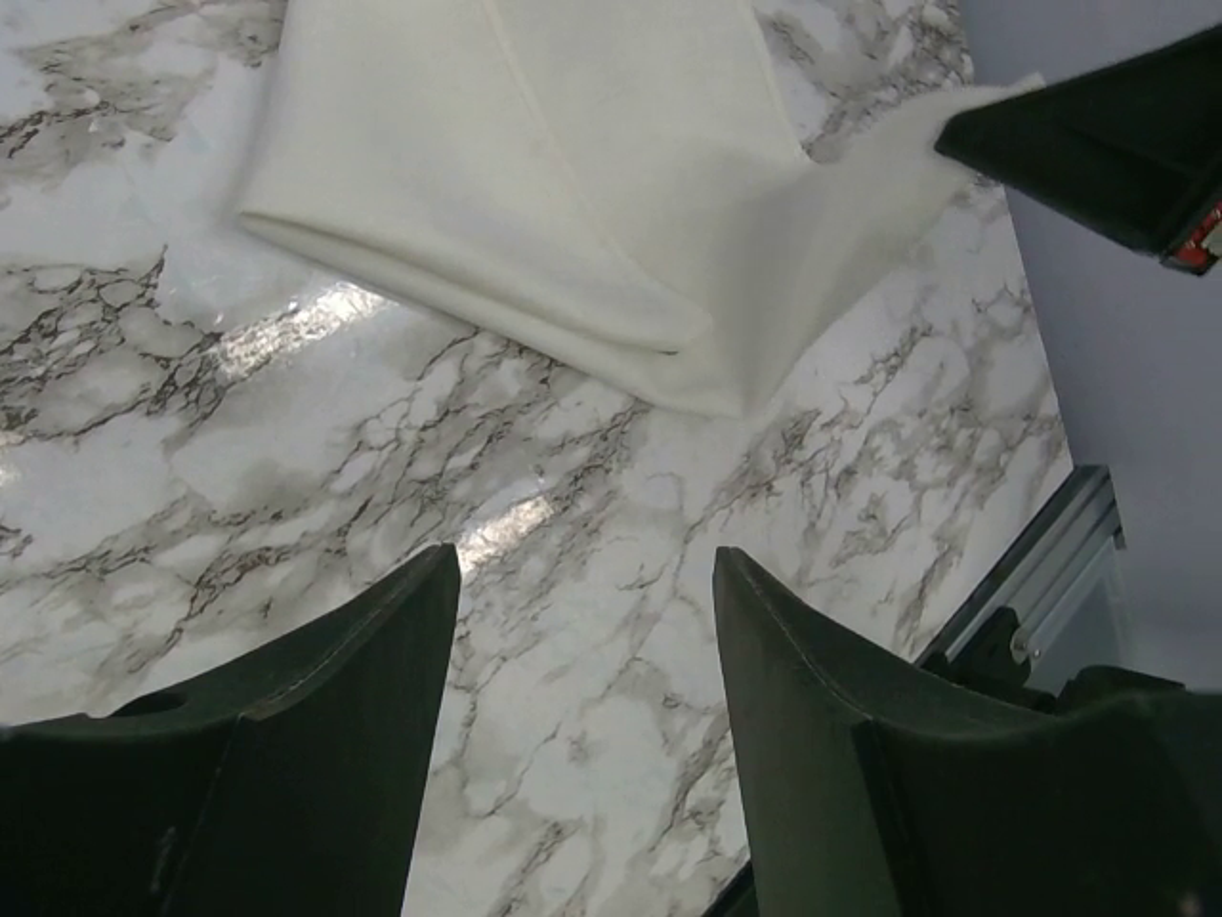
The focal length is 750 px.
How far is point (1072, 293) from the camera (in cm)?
63.5
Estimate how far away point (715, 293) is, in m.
0.419
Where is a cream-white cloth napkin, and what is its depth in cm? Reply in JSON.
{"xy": [579, 176], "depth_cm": 37.0}
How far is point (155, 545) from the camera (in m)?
0.268
